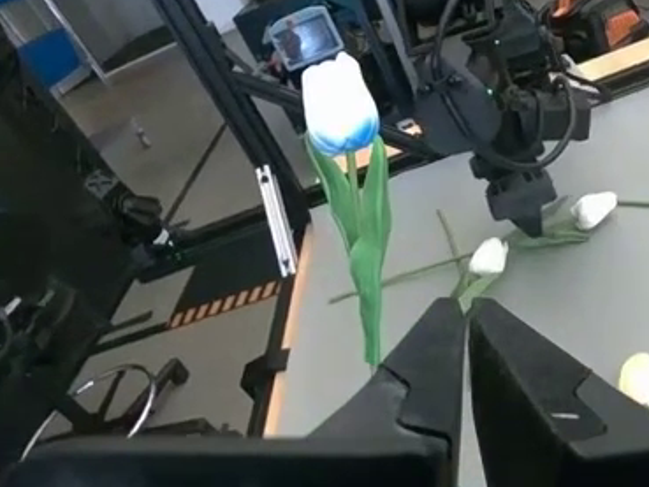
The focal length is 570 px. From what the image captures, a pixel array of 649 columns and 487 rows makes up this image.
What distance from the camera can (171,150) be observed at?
402.1 cm

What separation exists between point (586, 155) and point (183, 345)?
6.267 feet

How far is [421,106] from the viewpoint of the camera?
16.26 inches

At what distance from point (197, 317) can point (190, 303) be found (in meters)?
0.130

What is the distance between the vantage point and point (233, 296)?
2398mm

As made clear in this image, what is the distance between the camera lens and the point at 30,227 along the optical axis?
152.8 centimetres

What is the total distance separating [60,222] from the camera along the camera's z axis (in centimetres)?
278.1

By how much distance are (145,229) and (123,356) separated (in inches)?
67.41

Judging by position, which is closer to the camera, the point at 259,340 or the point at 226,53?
the point at 226,53

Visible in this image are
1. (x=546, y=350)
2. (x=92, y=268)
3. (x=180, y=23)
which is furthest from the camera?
(x=92, y=268)

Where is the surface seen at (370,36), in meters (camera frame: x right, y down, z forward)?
(0.227, -1.015, 2.747)

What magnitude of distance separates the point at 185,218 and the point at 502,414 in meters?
3.195

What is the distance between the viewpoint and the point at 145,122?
4.498 metres

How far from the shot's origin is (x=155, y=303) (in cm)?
265.1

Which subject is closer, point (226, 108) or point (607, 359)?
point (607, 359)

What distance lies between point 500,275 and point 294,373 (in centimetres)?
23.0

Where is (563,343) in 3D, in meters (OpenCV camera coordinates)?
(0.202, 0.085, 0.460)

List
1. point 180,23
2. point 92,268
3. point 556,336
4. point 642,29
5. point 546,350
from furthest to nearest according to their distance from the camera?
point 92,268 → point 642,29 → point 180,23 → point 556,336 → point 546,350

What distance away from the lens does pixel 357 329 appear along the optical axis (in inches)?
23.56

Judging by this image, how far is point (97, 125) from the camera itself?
15.080 ft

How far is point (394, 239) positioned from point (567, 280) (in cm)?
22.7

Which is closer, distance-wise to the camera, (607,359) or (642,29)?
(607,359)

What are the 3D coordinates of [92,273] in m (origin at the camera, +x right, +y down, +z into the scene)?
(-1.048, 0.134, 2.817)
